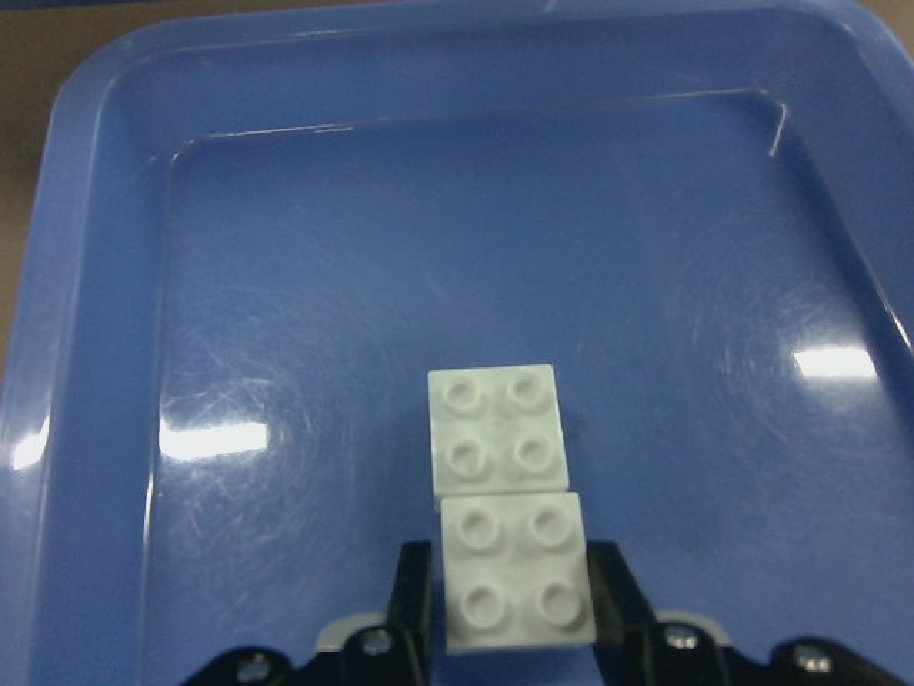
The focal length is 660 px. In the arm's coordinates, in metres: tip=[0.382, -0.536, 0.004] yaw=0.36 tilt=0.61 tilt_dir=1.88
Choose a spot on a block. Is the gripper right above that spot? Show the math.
Block: at (516, 558)
Spot straight below the gripper: (510, 587)
Error right in the image ≈ 0.000 m
Error up in the image ≈ 0.002 m
Image right, in the arm's axes = (cos(yaw), sin(yaw)) = (cos(0.36), sin(0.36)) = (0.936, 0.352)
Image up, in the arm's axes = (-sin(yaw), cos(yaw)) = (-0.352, 0.936)
Move = error right * image right + error up * image up = 0.000 * (0.936, 0.352) + 0.002 * (-0.352, 0.936) = (-0.001, 0.002) m
Goal = tip + move = (0.382, -0.536) + (-0.001, 0.002) = (0.381, -0.534) m
Length of the move = sqrt((-0.001)^2 + 0.002^2) = 0.002 m
Lined up (within 0.02 m)? 0.002 < 0.02, so yes
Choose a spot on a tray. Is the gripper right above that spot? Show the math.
Tray: at (303, 210)
Spot straight below the gripper: (510, 587)
Error right in the image ≈ -0.061 m
Error up in the image ≈ 0.115 m
Image right, in the arm's axes = (cos(yaw), sin(yaw)) = (cos(0.36), sin(0.36)) = (0.936, 0.352)
Image up, in the arm's axes = (-sin(yaw), cos(yaw)) = (-0.352, 0.936)
Move = error right * image right + error up * image up = -0.061 * (0.936, 0.352) + 0.115 * (-0.352, 0.936) = (-0.098, 0.086) m
Goal = tip + move = (0.382, -0.536) + (-0.098, 0.086) = (0.284, -0.450) m
Length of the move = sqrt((-0.098)^2 + 0.086^2) = 0.130 m
Lined up (within 0.02 m)? 0.130 >= 0.02, so no
